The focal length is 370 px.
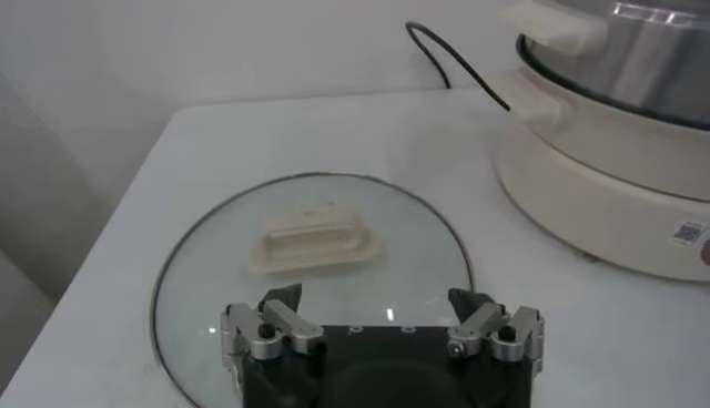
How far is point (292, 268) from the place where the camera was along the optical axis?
0.31 m

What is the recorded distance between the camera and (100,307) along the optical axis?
0.32 metres

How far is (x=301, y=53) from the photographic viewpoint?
0.57 m

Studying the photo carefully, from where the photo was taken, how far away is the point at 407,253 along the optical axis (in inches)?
13.99

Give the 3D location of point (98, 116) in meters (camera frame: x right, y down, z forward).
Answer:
(-0.419, -0.143, 0.584)

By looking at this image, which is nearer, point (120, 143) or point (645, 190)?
point (645, 190)

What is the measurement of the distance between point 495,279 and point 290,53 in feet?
1.46

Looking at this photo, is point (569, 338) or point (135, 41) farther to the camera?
point (135, 41)

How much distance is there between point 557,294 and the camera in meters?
0.33

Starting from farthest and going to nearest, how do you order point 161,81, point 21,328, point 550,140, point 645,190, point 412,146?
point 21,328 → point 161,81 → point 412,146 → point 550,140 → point 645,190

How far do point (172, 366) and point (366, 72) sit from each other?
0.50m

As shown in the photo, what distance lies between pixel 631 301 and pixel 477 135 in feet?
0.93

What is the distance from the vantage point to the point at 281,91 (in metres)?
0.60

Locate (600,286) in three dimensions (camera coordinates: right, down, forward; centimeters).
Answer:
(22.3, 7.4, 33.1)

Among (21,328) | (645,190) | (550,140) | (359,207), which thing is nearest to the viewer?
(645,190)

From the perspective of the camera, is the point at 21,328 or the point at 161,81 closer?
the point at 161,81

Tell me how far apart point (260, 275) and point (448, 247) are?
183mm

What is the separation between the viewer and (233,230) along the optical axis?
37.8 centimetres

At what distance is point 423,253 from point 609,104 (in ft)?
0.64

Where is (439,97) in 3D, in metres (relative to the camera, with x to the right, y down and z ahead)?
(0.140, -0.183, 0.614)

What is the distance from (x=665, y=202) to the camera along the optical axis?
288mm

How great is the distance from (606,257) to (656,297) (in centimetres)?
4.9

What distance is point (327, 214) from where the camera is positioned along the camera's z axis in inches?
12.32
